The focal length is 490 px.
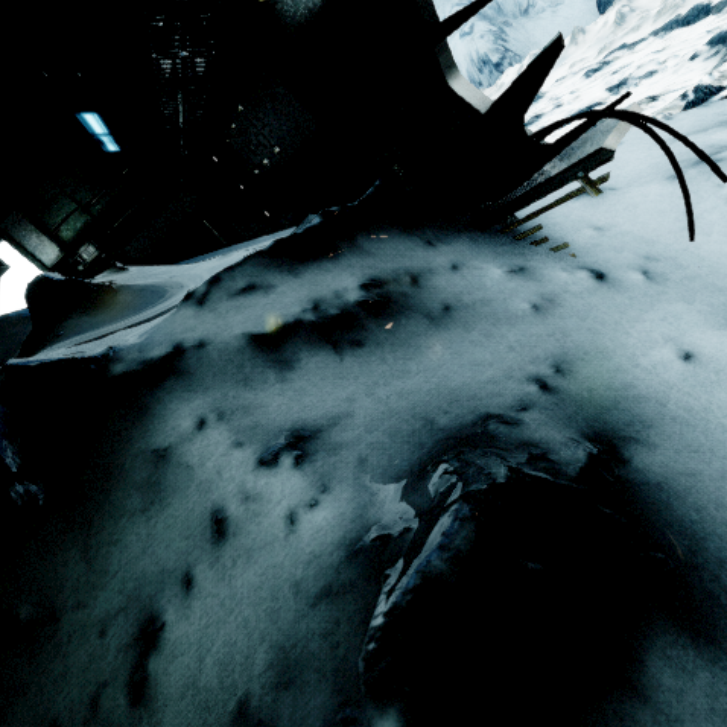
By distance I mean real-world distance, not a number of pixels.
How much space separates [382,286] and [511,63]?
1875 centimetres

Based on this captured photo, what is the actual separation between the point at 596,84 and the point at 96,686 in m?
10.1

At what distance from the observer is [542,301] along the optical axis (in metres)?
2.04

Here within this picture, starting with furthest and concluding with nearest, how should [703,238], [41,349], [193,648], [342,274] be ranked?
[703,238] → [41,349] → [342,274] → [193,648]

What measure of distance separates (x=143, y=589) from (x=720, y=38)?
831cm

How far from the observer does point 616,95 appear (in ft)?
24.0

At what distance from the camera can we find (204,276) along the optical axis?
261 cm

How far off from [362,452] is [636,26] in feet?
43.1

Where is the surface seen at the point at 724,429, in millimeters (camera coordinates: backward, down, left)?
(-1565, 199, -1111)

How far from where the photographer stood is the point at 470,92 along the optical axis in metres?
2.21

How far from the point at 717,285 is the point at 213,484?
2.20 m

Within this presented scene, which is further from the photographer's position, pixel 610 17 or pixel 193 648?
pixel 610 17

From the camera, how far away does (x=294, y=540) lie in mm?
1111

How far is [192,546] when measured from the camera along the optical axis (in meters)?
1.21

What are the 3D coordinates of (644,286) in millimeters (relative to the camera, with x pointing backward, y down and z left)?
(-2146, -339, -1212)

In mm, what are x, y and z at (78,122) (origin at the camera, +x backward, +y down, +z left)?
(-3543, -1855, 2194)

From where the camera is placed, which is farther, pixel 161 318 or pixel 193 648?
pixel 161 318

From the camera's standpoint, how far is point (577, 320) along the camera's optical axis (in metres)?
1.97

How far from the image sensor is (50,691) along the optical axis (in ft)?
3.83

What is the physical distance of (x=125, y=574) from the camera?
125 cm

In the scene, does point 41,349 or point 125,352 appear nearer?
point 125,352

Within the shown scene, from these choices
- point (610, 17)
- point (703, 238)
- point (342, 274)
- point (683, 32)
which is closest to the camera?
point (342, 274)

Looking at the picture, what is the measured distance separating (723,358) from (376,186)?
156 centimetres
